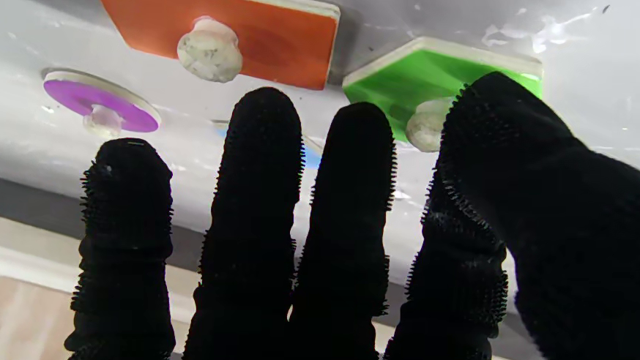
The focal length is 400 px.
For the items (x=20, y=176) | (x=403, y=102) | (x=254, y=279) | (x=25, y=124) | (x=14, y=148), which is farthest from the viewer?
(x=20, y=176)

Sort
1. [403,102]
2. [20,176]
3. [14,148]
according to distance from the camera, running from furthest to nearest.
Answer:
[20,176] > [14,148] > [403,102]

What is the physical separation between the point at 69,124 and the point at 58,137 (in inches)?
1.40

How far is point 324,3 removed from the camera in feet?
0.26

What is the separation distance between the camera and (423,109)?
0.353 feet

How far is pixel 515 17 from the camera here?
0.07 meters

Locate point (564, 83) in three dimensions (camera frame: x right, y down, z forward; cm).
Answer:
(5.3, -2.1, 8.9)

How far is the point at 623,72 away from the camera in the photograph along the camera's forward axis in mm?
82

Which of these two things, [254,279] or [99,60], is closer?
[254,279]

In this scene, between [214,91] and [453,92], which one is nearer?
[453,92]

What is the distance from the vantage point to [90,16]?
0.10 m

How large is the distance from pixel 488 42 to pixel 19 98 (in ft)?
0.63

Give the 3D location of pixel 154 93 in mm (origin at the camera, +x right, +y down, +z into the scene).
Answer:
(-57, -30, 136)

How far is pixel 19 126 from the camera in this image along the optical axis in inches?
8.66

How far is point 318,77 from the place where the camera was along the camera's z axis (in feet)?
0.33

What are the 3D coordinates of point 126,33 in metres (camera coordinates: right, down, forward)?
(-0.049, -0.037, 0.098)

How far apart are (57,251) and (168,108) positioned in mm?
427

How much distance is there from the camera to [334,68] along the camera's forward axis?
3.95 inches

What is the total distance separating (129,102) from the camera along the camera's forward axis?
5.55 inches

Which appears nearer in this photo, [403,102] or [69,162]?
[403,102]

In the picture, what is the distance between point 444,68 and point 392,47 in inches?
0.49

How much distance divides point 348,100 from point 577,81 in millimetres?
55

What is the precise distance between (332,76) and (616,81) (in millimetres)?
61
